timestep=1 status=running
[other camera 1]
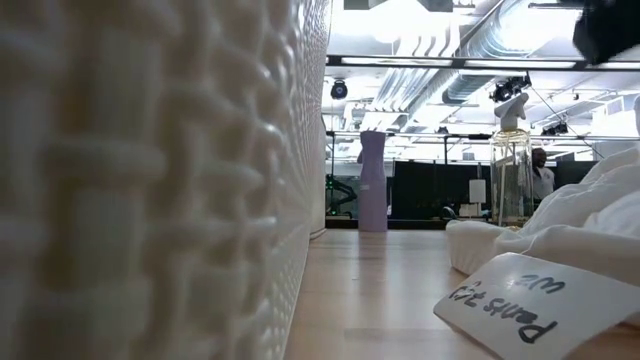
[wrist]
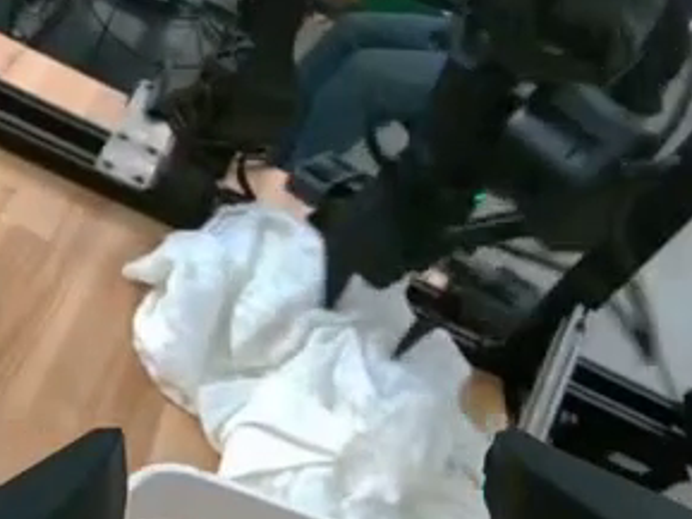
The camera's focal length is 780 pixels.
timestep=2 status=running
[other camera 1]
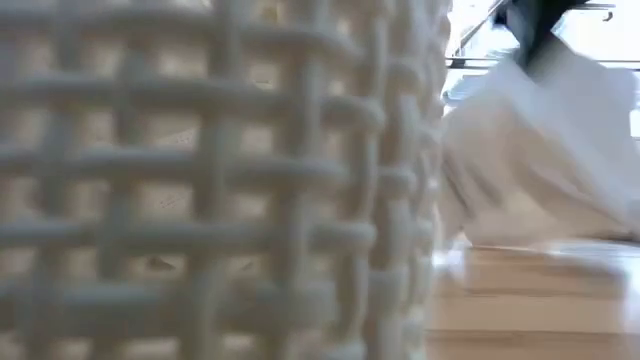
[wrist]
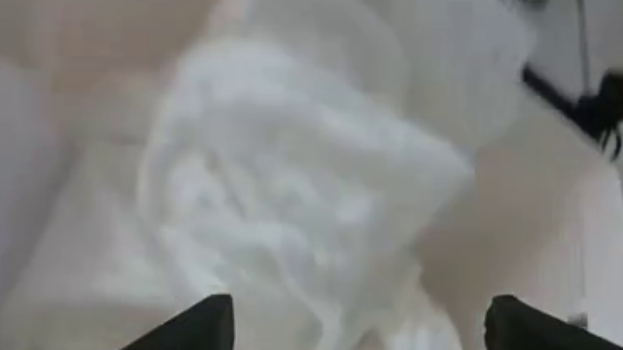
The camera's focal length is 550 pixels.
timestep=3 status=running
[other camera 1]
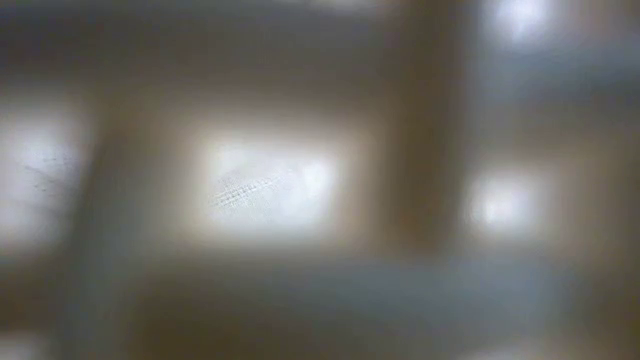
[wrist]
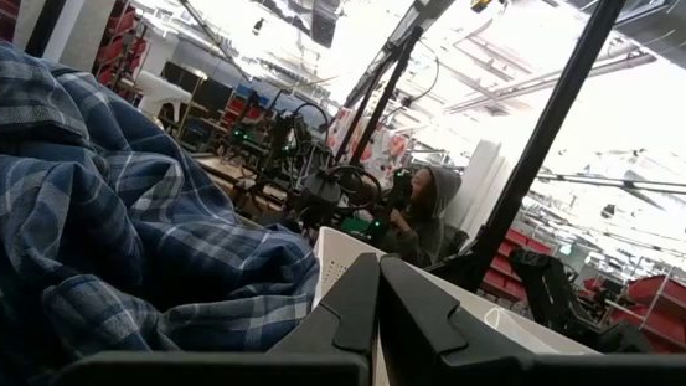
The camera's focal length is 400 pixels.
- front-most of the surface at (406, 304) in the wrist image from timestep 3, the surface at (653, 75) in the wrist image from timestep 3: The surface at (406, 304) in the wrist image from timestep 3
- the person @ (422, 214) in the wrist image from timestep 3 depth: 224.0 cm
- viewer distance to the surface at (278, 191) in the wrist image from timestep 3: 213.7 cm
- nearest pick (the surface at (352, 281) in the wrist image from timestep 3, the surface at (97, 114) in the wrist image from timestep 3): The surface at (352, 281) in the wrist image from timestep 3
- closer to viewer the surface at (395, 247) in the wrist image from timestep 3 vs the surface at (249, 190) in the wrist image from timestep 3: The surface at (249, 190) in the wrist image from timestep 3
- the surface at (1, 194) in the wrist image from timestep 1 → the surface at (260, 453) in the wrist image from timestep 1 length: 30.9 cm
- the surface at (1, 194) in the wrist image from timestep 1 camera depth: 62.1 cm
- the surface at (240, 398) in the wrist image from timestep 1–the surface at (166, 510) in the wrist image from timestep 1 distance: 31.6 cm
